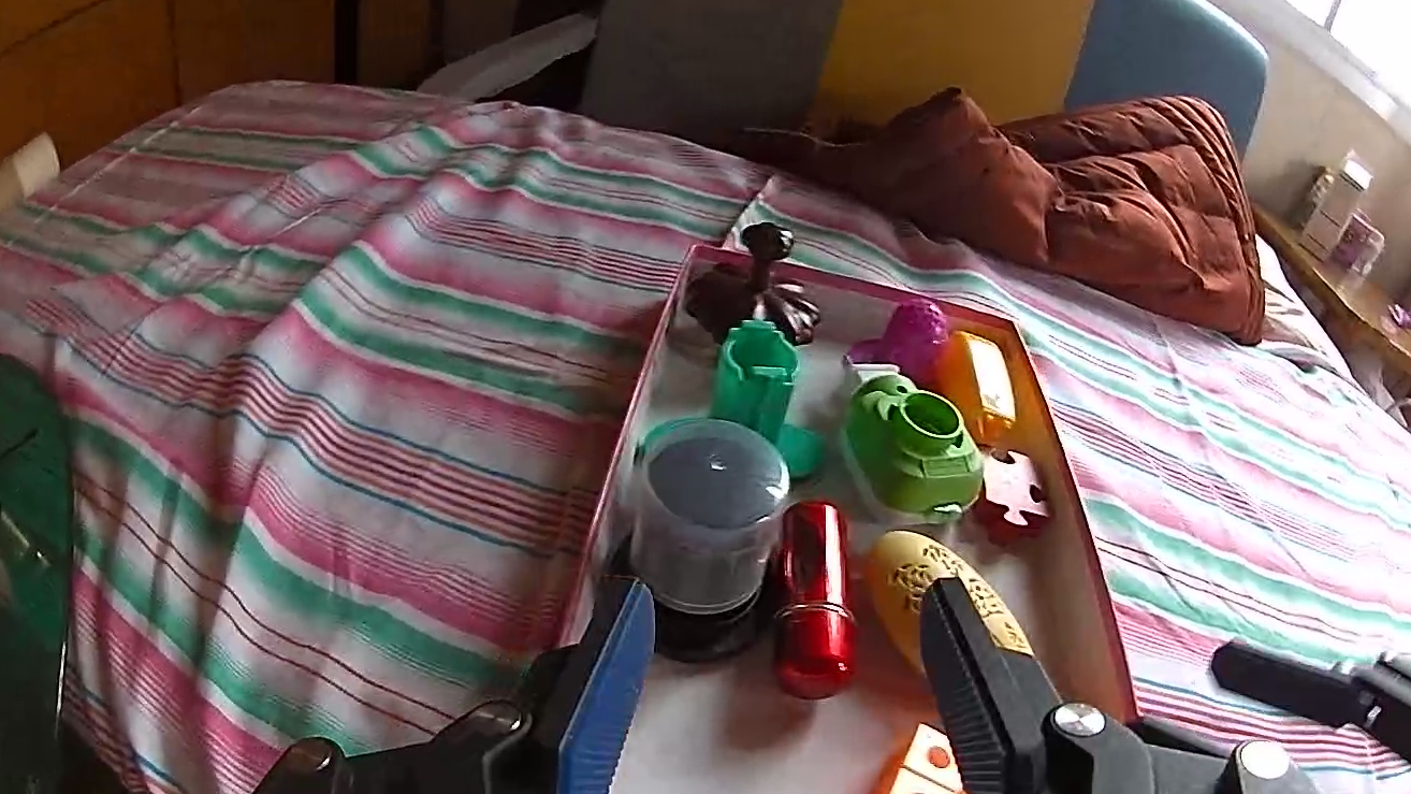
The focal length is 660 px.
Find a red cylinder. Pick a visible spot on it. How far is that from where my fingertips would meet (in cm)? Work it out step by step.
Where the fingertips would meet: pixel (784, 586), depth ≈ 13.1 cm
Red cylinder: pixel (814, 621), depth ≈ 20.0 cm
Forward = object depth - fingertip depth = 20.0 - 13.1 = 6.9 cm
Right of the fingertips ≈ 0.9 cm
Down from the fingertips ≈ 3.0 cm
Total distance = sqrt(forward^2 + right^2 + down^2) = sqrt(6.9^2 + 0.9^2 + 3.0^2) = 7.6 cm
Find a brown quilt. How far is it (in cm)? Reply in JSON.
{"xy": [1124, 199], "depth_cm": 53.1}
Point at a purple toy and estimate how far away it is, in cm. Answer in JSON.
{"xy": [916, 330], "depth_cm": 31.5}
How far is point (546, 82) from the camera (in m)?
0.980
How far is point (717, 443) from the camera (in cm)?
19.2
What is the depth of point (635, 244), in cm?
38.8
